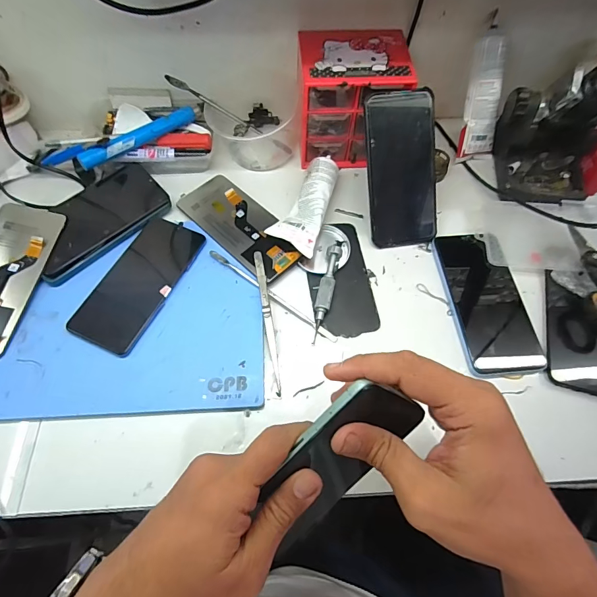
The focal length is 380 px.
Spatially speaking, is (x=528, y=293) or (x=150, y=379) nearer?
(x=150, y=379)

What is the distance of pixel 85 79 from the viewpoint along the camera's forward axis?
1.573 feet

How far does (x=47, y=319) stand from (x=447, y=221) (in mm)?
458

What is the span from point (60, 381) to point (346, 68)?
434 mm

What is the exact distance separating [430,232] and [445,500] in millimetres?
325

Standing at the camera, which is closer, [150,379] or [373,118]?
[150,379]

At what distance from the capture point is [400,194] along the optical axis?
0.44 m

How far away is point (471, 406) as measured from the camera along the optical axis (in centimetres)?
19.9

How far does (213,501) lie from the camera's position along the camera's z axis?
20.7 cm

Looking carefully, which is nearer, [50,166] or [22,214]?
[22,214]

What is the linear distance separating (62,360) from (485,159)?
0.57m

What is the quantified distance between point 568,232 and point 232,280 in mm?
386

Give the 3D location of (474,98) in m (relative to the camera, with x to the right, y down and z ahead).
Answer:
(0.221, -0.251, 0.480)

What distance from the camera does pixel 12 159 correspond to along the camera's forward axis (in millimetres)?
486

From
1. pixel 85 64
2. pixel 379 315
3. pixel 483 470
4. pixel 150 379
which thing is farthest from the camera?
pixel 85 64

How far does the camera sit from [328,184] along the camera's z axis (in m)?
0.45

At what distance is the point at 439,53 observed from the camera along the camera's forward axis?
47.8 centimetres

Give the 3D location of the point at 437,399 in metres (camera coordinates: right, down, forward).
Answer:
(0.075, 0.054, 0.205)

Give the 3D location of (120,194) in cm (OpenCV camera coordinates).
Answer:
(-23.1, -13.6, 49.7)

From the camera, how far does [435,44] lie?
1.548 feet

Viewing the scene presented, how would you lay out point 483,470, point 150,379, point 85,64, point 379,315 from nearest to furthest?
1. point 483,470
2. point 150,379
3. point 379,315
4. point 85,64

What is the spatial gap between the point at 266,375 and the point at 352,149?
318 millimetres

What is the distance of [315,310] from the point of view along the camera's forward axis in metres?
0.41
